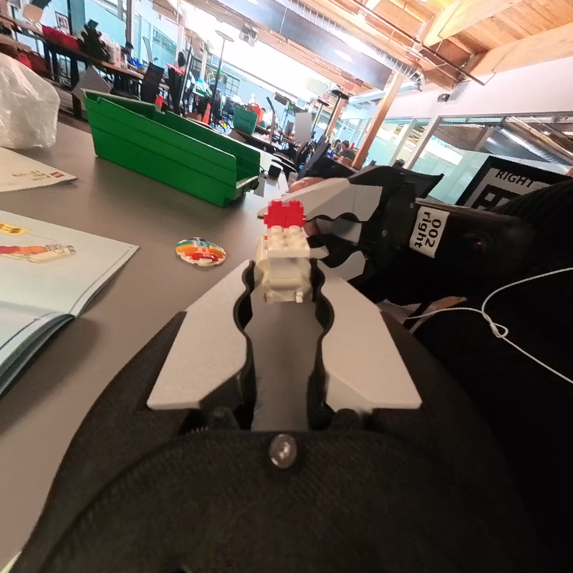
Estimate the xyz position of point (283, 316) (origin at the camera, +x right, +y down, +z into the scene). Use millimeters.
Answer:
(-3, 36, 290)

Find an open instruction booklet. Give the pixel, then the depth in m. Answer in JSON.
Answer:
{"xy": [46, 279], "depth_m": 0.206}

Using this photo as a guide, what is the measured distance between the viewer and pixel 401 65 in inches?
181.30

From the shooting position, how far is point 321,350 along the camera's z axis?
0.078m

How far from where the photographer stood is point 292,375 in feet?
0.735

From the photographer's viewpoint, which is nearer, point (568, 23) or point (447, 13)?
point (568, 23)

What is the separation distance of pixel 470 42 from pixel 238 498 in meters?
7.079

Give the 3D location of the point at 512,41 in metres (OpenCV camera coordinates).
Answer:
(3.723, -4.048, 3.964)

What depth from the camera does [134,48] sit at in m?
4.661

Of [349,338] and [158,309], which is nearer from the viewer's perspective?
[349,338]

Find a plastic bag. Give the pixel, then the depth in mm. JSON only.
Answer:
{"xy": [24, 102], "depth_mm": 340}

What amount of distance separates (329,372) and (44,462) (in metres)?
0.160

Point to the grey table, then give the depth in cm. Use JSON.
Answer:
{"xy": [149, 217], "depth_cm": 35.7}

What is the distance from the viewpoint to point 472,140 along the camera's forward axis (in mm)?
4719

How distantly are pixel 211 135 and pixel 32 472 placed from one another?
66.3cm

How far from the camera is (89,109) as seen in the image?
1.377 ft

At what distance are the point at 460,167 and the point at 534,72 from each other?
1.466 metres

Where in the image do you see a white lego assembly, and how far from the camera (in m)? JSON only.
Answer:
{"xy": [286, 263], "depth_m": 0.107}

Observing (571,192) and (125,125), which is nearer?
(571,192)

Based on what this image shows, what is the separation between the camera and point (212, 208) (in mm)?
477

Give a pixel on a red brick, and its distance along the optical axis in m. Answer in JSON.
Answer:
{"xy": [284, 214], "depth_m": 0.113}

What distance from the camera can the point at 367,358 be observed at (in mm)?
75

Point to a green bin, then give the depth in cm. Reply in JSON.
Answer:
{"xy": [173, 149], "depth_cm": 43.5}
